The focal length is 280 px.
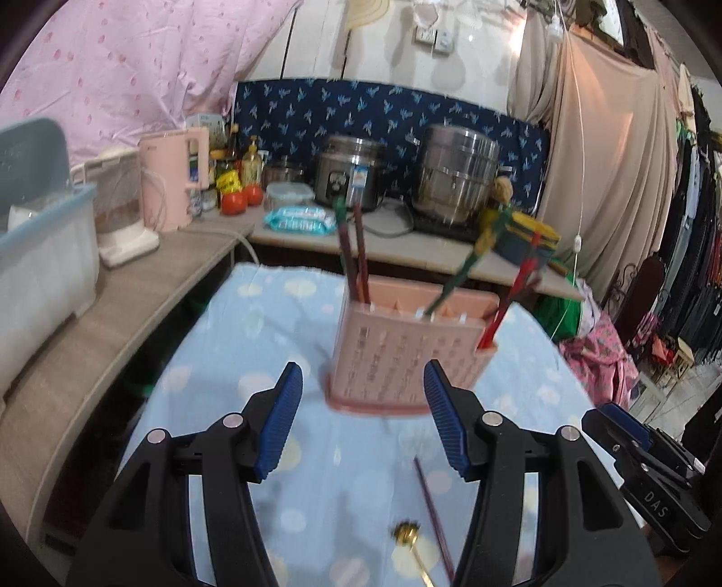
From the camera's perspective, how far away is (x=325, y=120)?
1.007 metres

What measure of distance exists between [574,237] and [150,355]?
1.565 meters

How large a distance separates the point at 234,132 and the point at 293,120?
0.877ft

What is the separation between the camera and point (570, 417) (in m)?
0.325

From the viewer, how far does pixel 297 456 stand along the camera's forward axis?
9.64 inches

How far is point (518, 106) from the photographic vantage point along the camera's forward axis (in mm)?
947

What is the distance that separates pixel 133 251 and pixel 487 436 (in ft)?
1.976

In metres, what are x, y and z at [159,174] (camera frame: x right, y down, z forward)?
(-0.457, -0.268, 0.459)

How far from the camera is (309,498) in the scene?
0.208 metres

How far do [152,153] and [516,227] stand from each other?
101.1cm

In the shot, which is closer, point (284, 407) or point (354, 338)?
point (284, 407)

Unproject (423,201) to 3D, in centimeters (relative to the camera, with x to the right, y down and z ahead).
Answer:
(20.5, -30.4, 87.4)

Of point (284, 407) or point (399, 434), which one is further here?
point (399, 434)

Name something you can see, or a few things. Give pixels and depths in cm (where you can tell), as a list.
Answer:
- loose dark chopstick [430, 510]: 21.0 cm
- rice cooker [349, 180]: 86.5 cm
- wipes pack [297, 221]: 69.6 cm
- side shelf [90, 325]
- pink slotted utensil holder [406, 356]: 26.6 cm
- counter [429, 252]: 74.7 cm

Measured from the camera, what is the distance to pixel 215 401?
0.897 feet

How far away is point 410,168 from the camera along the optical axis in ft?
3.659

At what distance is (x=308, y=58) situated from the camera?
918 millimetres
